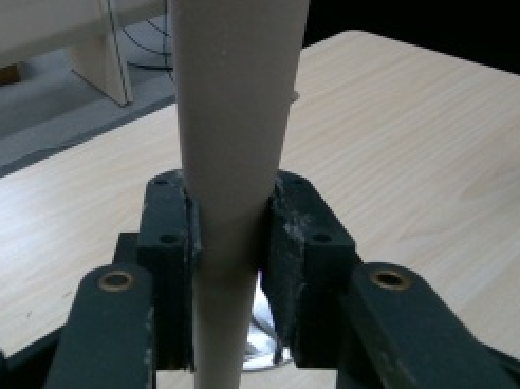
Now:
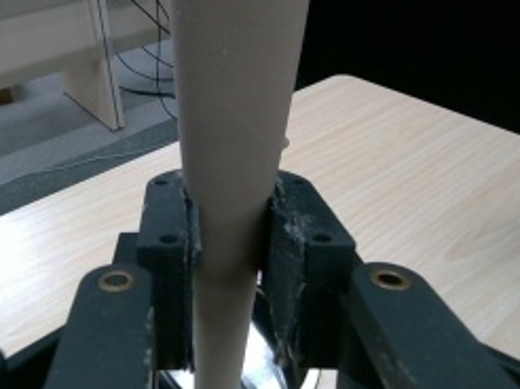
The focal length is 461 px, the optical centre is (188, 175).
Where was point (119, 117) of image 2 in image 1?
[127, 92]
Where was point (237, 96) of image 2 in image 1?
moved
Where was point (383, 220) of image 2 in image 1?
[397, 165]
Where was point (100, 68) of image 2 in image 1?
[106, 43]
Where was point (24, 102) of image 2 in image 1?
[32, 80]
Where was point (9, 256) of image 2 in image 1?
[23, 209]
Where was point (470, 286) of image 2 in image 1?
[486, 224]
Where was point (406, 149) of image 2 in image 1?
[420, 97]
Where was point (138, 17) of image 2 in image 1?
out of view
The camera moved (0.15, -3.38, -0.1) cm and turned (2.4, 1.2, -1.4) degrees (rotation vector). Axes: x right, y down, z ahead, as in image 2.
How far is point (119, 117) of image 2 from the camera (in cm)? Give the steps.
In image 1: (127, 92)
Lens distortion: small
With the camera's turn undone = (127, 92) rotated by (-2.4, -1.2, 1.4) degrees = (119, 110)
Shift in y = 110 − 117 = -7 px, too small to triangulate
Estimated depth ≈ 229.6 cm
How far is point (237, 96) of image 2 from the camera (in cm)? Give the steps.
In image 1: it moved, so can't triangulate
Estimated depth ≈ 7.8 cm
